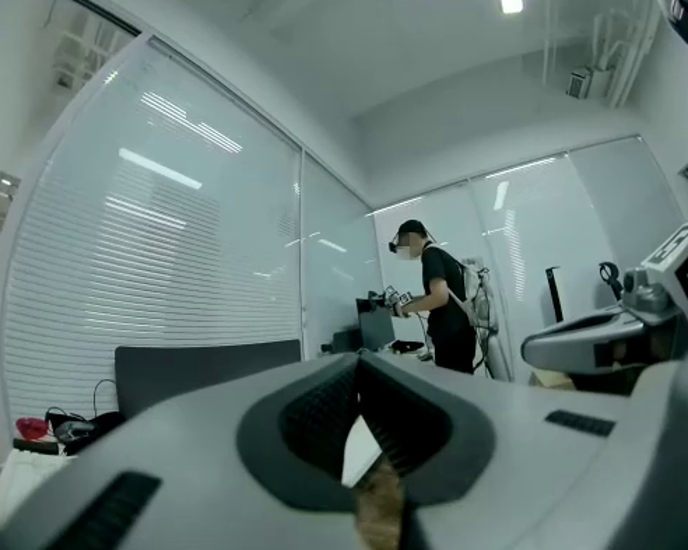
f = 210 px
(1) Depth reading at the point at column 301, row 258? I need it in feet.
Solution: 4.1 ft
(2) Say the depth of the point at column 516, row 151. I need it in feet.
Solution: 5.0 ft
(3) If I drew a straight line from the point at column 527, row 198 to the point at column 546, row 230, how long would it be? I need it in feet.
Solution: 1.1 ft
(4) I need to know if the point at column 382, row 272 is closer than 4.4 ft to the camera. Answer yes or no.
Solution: no
